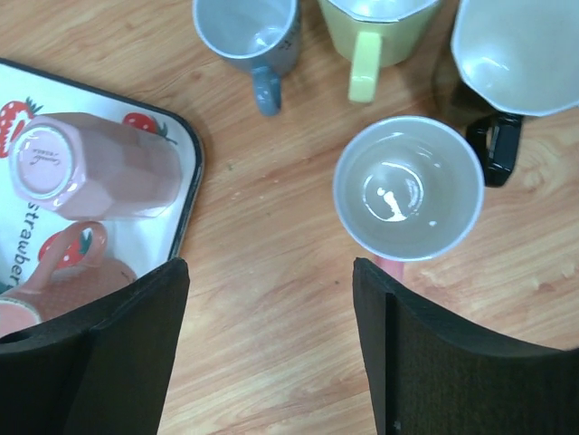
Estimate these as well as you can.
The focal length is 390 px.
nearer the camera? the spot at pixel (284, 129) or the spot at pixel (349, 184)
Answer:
spot at pixel (349, 184)
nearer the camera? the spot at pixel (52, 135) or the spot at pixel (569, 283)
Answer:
spot at pixel (52, 135)
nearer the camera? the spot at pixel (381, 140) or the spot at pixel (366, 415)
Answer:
spot at pixel (381, 140)
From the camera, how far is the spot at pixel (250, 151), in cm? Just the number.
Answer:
34.1
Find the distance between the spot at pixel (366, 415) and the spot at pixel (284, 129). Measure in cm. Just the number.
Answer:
25.3
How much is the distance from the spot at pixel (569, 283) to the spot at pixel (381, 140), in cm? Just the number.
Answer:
19.7
